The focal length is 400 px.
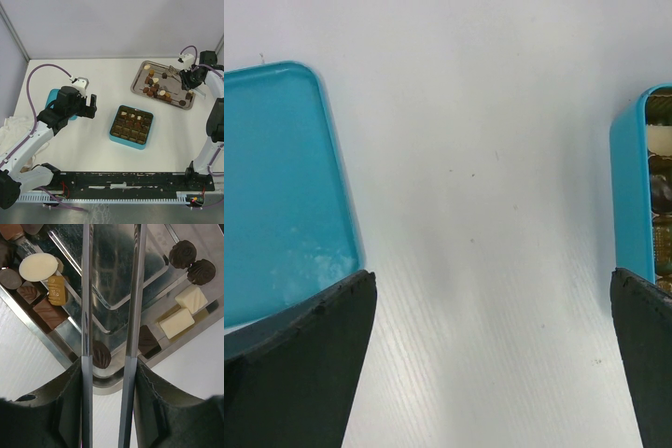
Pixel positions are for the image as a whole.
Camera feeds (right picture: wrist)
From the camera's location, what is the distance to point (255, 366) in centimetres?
7.9

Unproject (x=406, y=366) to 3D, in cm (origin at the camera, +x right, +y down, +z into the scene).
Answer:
(-3.1, 10.9, 31.3)

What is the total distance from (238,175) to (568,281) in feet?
0.883

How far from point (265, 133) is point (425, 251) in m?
0.154

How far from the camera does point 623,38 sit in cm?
32.6

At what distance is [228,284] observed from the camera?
12.78 inches

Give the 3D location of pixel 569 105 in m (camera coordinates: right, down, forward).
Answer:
(0.101, -0.098, 0.323)

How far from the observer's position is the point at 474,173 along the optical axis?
322 mm

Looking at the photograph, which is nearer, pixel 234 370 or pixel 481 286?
pixel 234 370

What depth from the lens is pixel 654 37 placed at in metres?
0.324

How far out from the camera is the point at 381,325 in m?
0.317

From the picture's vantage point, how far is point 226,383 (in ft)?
0.232

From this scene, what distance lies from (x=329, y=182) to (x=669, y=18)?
316 millimetres

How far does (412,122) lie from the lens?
328 mm

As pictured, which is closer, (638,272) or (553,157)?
(638,272)

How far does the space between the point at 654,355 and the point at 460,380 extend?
0.760 feet

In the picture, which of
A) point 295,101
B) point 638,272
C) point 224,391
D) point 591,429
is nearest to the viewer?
point 224,391
